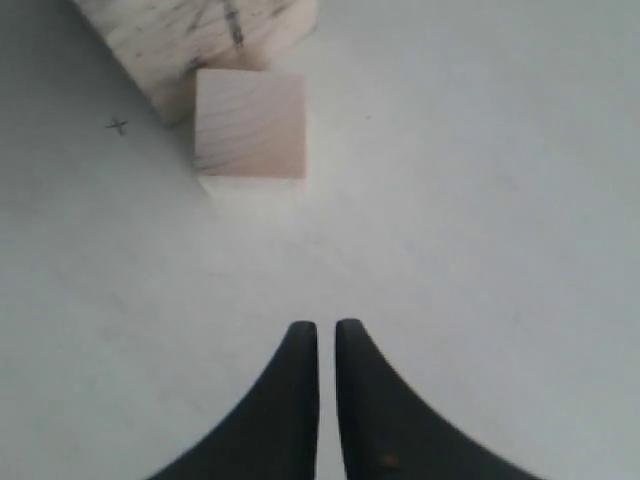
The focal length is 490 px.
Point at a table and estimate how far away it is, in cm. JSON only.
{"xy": [480, 200], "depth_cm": 21.5}
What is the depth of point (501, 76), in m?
0.22
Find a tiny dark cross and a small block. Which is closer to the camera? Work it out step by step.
Tiny dark cross: at (118, 126), depth ≈ 20.8 cm
Small block: at (251, 122), depth ≈ 17.2 cm
Comparison: 17.2 < 20.8
Closer to the camera: small block
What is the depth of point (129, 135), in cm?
20.8
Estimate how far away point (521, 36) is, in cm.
22.7
